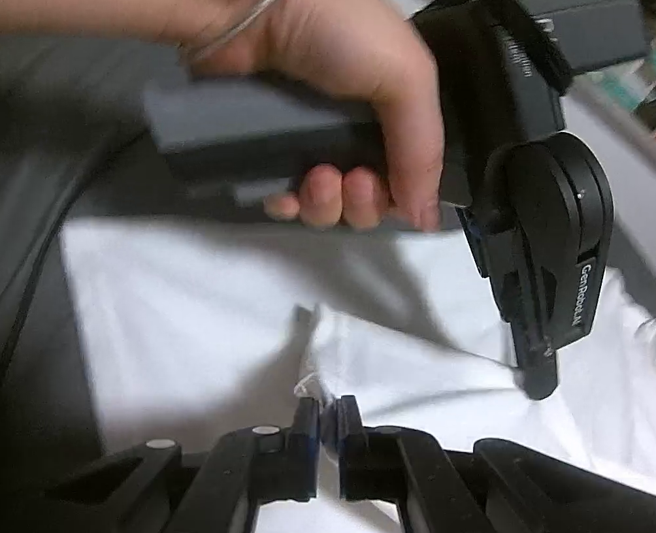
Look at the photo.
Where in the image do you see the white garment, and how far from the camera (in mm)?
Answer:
[190, 311], 202mm
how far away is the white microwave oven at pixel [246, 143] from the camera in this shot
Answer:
This image doesn't seem to have a white microwave oven in it.
